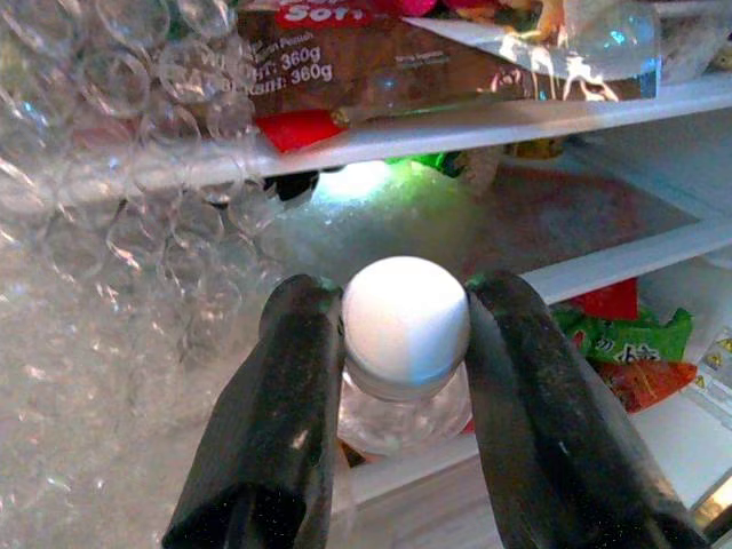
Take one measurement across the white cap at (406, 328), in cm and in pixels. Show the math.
Real size ≈ 2.8 cm
Opposite edges: (398, 258), (415, 397)
Size in the image = sqrt((415 - 398)^2 + (397 - 258)^2) = 140 px
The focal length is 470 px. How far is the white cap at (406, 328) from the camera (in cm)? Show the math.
Depth = focal length * real size / size in the image = 470 * 2.8 / 140 = 9.4 cm
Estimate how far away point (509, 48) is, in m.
0.194
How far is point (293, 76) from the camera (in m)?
0.187
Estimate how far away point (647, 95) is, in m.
0.211
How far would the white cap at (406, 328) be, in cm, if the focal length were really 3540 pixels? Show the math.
Depth = focal length * real size / size in the image = 3540 * 2.8 / 140 = 70.8 cm
